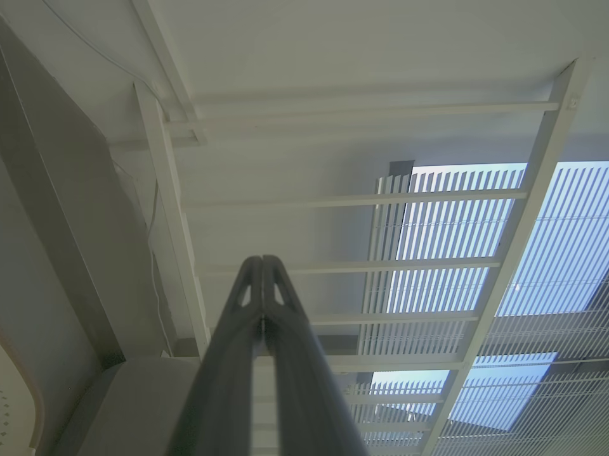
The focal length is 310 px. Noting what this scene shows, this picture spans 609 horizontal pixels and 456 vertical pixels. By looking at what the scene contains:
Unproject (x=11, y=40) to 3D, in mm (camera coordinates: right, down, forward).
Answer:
(-509, -332, 468)

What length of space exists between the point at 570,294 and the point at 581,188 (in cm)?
45.7

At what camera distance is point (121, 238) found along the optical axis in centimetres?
83.5

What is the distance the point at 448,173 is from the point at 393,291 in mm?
433

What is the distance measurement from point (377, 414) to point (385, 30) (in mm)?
1406

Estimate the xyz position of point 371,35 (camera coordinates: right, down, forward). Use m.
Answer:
(0.122, -0.352, 0.582)

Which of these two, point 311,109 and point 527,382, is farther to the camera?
point 527,382

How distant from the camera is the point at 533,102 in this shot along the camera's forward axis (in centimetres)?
73.9

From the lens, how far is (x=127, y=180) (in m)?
0.905

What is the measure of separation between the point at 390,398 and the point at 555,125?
1106 millimetres

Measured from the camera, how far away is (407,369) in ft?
3.722

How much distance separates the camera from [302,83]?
0.688 meters

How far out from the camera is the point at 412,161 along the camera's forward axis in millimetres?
1074

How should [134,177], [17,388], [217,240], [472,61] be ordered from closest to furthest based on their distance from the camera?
[17,388] < [472,61] < [134,177] < [217,240]

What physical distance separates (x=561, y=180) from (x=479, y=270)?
440 millimetres

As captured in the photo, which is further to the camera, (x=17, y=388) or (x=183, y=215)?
(x=183, y=215)

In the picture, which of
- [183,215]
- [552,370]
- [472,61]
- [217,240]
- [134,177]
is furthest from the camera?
[552,370]

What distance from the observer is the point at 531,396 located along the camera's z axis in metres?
1.483

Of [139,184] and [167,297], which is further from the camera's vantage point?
[167,297]

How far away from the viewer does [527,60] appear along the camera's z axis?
66.7cm

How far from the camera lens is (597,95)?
790mm

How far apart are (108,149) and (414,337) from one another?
3.865 ft

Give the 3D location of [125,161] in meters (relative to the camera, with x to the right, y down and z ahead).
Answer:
(-0.531, -0.201, 0.870)
